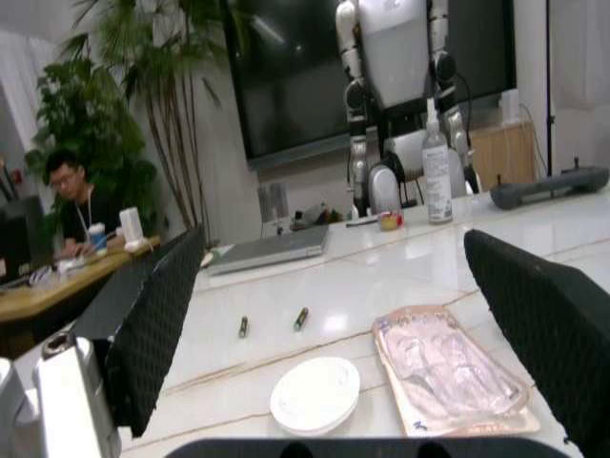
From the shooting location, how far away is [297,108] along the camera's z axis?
240.1cm

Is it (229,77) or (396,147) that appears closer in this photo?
(396,147)

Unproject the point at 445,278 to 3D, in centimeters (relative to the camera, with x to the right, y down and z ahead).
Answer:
(23.4, 5.6, 50.2)

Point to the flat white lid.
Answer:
(316, 393)

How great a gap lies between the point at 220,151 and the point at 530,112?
2.321 metres

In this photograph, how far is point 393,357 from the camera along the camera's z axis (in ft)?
1.192

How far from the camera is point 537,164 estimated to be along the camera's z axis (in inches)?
76.35

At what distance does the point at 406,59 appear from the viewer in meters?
0.954

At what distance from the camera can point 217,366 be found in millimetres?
441

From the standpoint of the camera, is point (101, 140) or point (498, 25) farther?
point (101, 140)

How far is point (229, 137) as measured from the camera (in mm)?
2669

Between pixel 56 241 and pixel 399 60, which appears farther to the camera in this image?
pixel 56 241

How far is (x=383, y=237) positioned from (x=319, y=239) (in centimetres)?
15.7

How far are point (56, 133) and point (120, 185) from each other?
0.565 m

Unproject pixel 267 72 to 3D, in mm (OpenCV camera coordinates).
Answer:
(-270, -929, 2393)

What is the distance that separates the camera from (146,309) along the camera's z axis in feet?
0.261

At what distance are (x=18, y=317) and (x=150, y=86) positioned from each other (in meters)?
1.691

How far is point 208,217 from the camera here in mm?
2825
